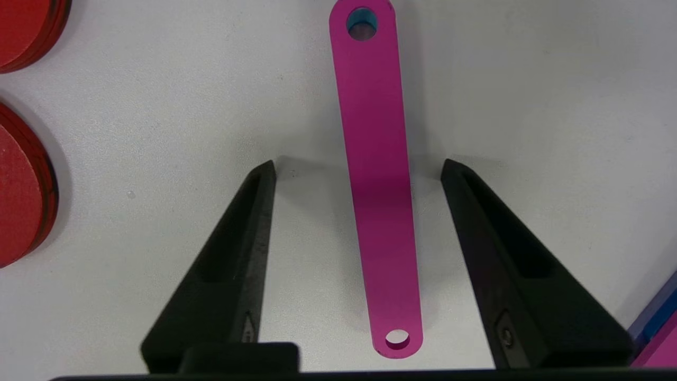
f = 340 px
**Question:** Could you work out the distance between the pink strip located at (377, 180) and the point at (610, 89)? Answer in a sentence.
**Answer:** The segment joining the pink strip located at (377, 180) and the point at (610, 89) has a length of 8.8 cm.

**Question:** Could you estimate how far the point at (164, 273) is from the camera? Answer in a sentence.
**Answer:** Judging by eye, the point at (164, 273) is 13.8 cm from the camera.

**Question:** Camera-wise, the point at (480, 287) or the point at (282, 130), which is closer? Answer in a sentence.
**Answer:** Out of the point at (480, 287) and the point at (282, 130), closest to the camera is the point at (480, 287).

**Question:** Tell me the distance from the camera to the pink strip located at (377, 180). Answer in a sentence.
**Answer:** Judging by eye, the pink strip located at (377, 180) is 11.4 cm from the camera.

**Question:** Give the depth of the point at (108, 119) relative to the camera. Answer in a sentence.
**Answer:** The distance between the lens and the point at (108, 119) is 12.2 cm.

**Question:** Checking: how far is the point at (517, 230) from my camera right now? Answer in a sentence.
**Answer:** Looking through the camera, the point at (517, 230) is about 9.3 cm away.

